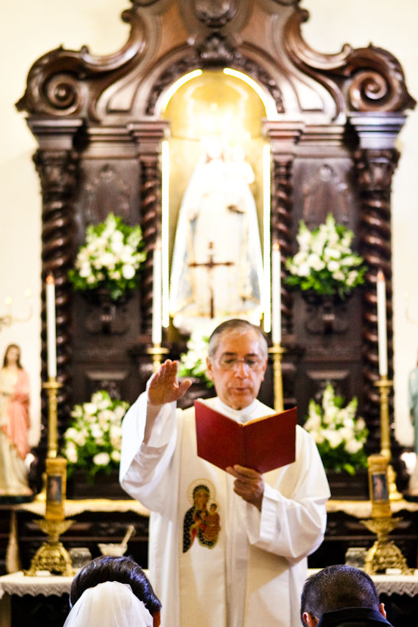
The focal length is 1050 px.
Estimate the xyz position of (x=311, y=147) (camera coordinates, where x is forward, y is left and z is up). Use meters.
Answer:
(8.72, -0.85, 1.37)

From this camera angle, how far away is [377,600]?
9.16ft

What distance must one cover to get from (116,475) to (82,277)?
5.26 ft

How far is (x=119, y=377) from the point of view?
8.48m

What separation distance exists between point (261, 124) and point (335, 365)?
211cm

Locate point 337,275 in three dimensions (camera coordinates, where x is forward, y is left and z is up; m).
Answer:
(8.28, -1.01, 0.30)

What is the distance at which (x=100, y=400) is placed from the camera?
320 inches

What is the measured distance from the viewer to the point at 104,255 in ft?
27.3

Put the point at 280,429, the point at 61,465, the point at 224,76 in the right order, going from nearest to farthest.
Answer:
the point at 280,429, the point at 61,465, the point at 224,76

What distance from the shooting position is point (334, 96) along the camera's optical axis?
8650 millimetres

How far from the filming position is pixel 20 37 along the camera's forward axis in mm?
9561

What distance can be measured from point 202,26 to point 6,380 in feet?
10.8

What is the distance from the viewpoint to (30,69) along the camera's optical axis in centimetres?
853

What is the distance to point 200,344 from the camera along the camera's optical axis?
320 inches

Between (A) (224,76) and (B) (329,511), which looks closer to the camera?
(B) (329,511)

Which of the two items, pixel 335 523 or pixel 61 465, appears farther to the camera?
pixel 335 523

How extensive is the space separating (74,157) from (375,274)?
2.61 metres

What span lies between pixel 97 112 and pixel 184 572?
519 centimetres

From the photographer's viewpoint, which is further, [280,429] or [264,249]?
[264,249]

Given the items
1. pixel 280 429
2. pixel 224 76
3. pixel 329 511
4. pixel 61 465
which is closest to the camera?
pixel 280 429

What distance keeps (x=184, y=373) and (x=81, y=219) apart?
63.8 inches

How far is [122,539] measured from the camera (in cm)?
747

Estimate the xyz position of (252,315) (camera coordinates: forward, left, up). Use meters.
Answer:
(8.56, -0.36, -0.02)
